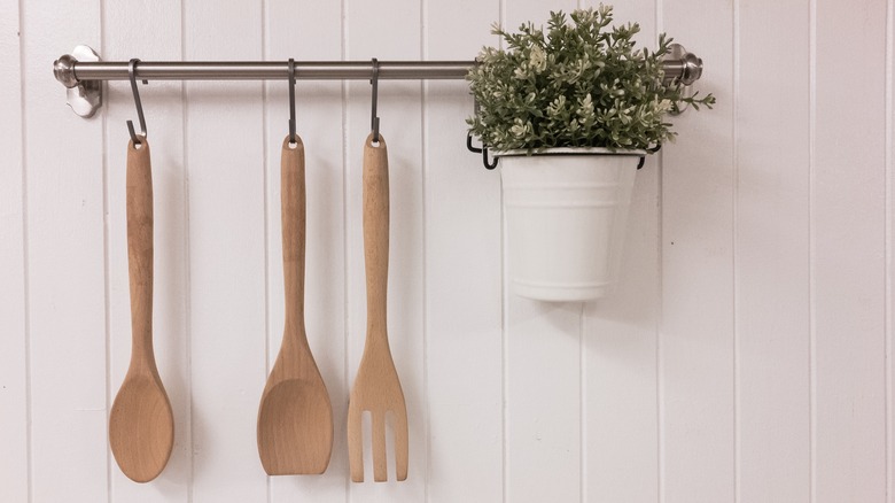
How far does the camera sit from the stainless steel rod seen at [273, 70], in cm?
89.5

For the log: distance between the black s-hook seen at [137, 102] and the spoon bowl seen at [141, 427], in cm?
29.1

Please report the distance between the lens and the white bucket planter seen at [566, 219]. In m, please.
0.850

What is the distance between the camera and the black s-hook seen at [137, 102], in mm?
896

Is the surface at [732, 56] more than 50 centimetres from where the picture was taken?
Yes.

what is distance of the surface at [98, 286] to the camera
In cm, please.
92.9

